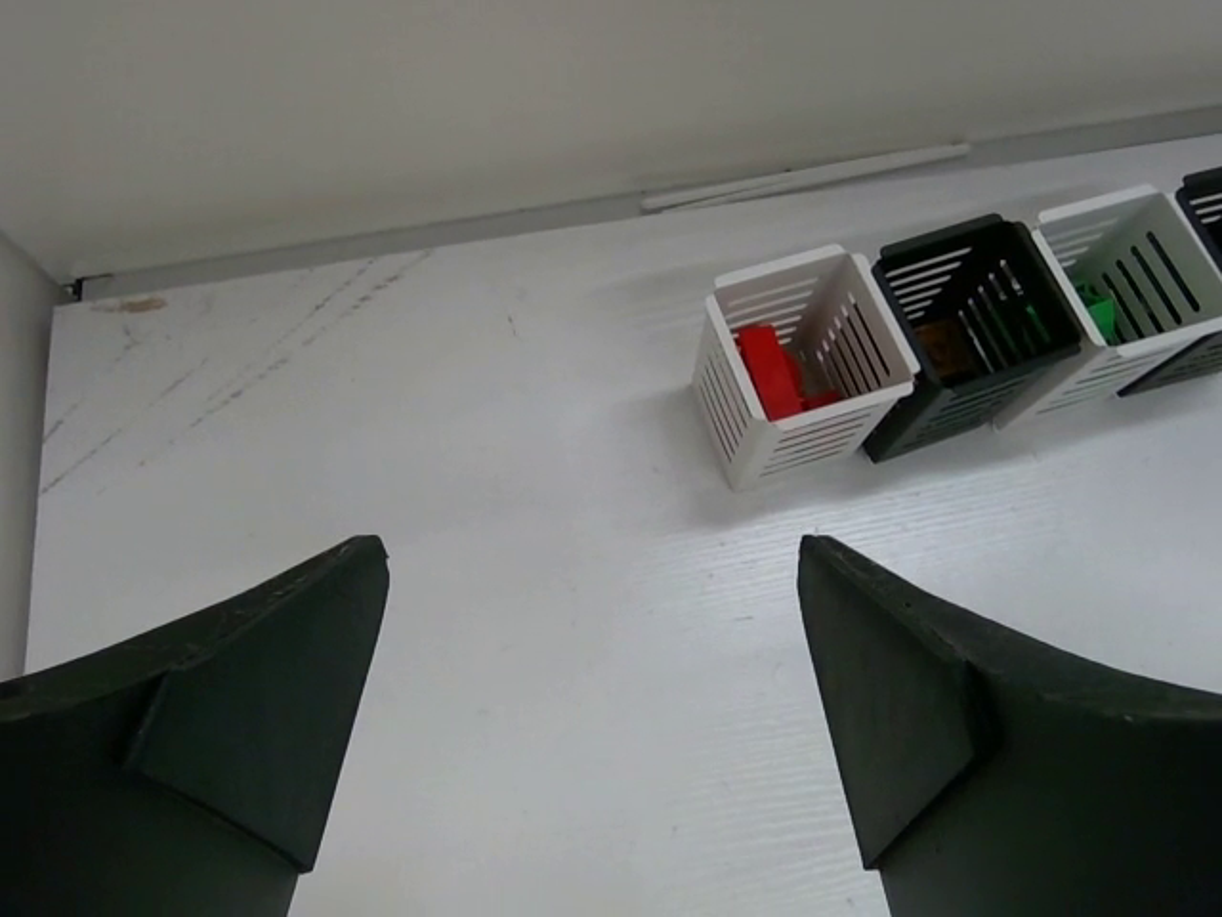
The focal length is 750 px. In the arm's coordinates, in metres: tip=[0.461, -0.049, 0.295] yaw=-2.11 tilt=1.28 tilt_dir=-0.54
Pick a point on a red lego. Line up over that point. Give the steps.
Red lego: pixel (772, 369)
Where the gripper would land: (607, 691)
Gap right in the picture: about 0.087 m
Gap up in the picture: about 0.156 m
Picture right, in the arm's axes = (cos(yaw), sin(yaw)) = (cos(-2.11), sin(-2.11)) = (-0.513, -0.858)
Picture up, in the arm's axes = (-sin(yaw), cos(yaw)) = (0.858, -0.513)
Move = gap right * picture right + gap up * picture up = 0.087 * (-0.513, -0.858) + 0.156 * (0.858, -0.513) = (0.089, -0.155) m
Goal = tip + move = (0.461, -0.049) + (0.089, -0.155) = (0.550, -0.204) m
Length of the move = sqrt(0.089^2 + (-0.155)^2) = 0.179 m
Already lined up (within 0.02 m)? 0.179 >= 0.02, so no
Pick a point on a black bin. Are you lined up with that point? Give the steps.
Black bin: pixel (898, 430)
Where the gripper would land: (607, 691)
Gap right in the picture: about 0.155 m
Gap up in the picture: about 0.127 m
Picture right, in the arm's axes = (cos(yaw), sin(yaw)) = (cos(-2.11), sin(-2.11)) = (-0.513, -0.858)
Picture up, in the arm's axes = (-sin(yaw), cos(yaw)) = (0.858, -0.513)
Move = gap right * picture right + gap up * picture up = 0.155 * (-0.513, -0.858) + 0.127 * (0.858, -0.513) = (0.029, -0.198) m
Goal = tip + move = (0.461, -0.049) + (0.029, -0.198) = (0.490, -0.247) m
Length of the move = sqrt(0.029^2 + (-0.198)^2) = 0.200 m
Lined up (within 0.02 m)? 0.200 >= 0.02, so no
